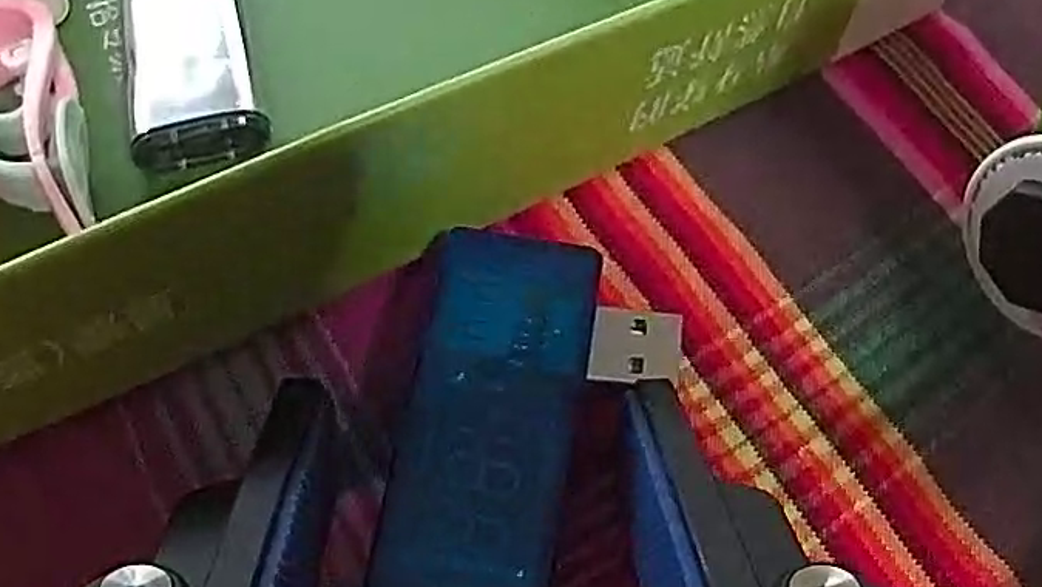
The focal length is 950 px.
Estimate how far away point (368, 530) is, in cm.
11.9
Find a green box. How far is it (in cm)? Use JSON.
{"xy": [226, 285], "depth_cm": 11.7}
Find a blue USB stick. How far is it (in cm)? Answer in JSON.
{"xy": [488, 439], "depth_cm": 11.3}
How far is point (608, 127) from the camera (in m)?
0.139
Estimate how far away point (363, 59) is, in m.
0.164
